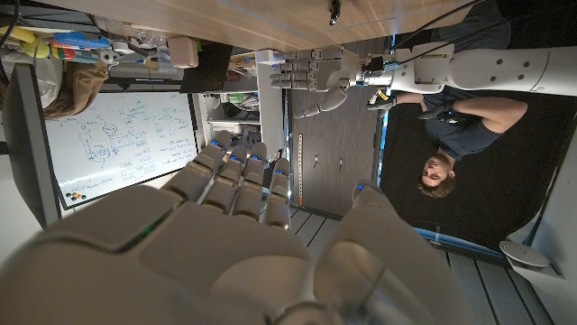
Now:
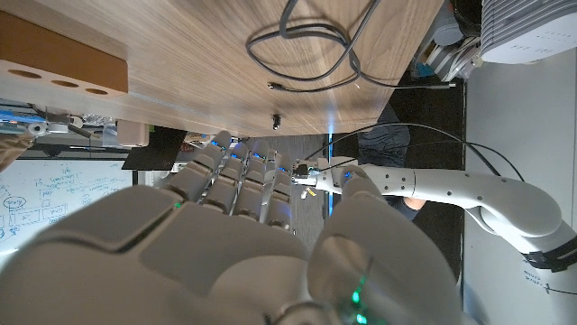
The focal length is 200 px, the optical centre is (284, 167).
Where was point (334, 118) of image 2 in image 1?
[410, 2]
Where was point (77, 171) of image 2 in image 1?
[146, 103]
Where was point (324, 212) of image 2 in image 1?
[375, 140]
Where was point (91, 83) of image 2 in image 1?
out of view
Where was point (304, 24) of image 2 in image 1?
out of view
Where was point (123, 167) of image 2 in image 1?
[180, 92]
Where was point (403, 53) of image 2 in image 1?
out of view
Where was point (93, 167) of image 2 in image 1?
[157, 98]
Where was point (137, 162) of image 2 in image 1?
[191, 85]
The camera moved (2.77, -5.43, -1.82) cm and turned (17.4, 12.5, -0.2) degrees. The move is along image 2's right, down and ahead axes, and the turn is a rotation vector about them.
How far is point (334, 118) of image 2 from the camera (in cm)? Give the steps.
Match in image 1: (410, 2)
Lens distortion: small, but non-square pixels can throw off triangulation
Depth: about 60.7 cm
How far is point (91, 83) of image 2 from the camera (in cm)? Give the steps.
Match in image 1: out of view, so can't triangulate
Depth: about 22.2 cm
